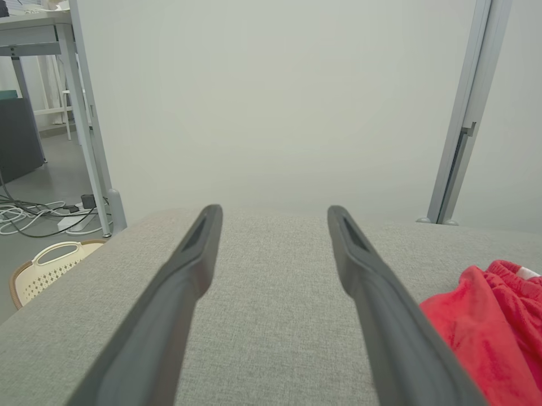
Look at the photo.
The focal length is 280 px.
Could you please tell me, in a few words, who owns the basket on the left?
Can't tell from the photo.
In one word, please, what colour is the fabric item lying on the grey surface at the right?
Red
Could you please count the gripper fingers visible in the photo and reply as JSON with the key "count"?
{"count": 2}
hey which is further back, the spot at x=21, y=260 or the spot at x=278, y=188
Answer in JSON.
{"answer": "spot at x=21, y=260"}
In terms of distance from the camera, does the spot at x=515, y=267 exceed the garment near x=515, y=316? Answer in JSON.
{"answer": true}
